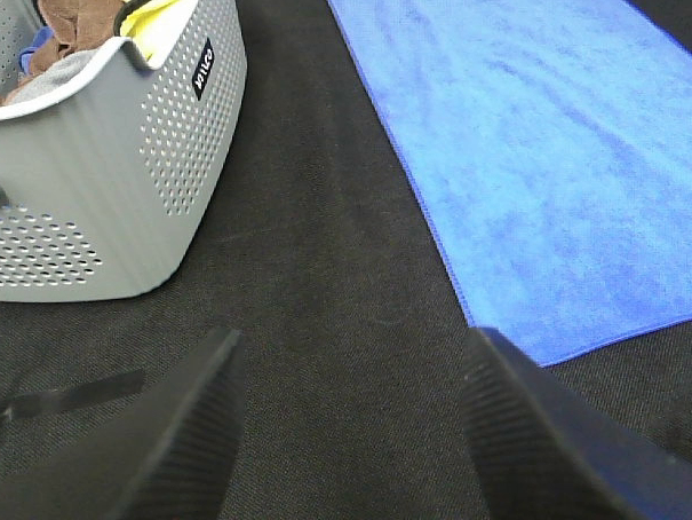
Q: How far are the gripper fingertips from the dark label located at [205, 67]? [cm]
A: 39.5 centimeters
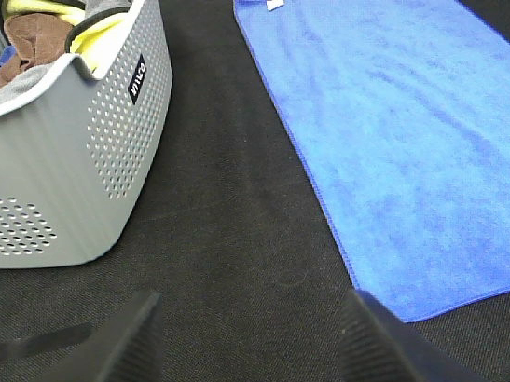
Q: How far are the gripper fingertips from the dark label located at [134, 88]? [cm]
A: 37.9 centimeters
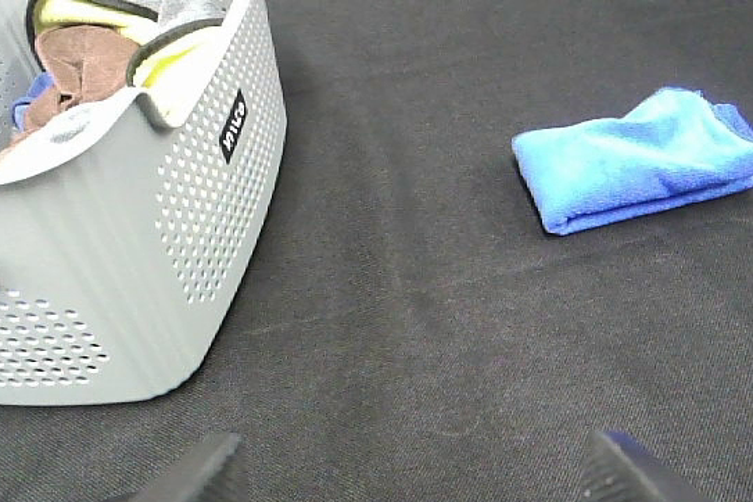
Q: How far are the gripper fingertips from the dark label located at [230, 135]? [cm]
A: 38.3 centimeters
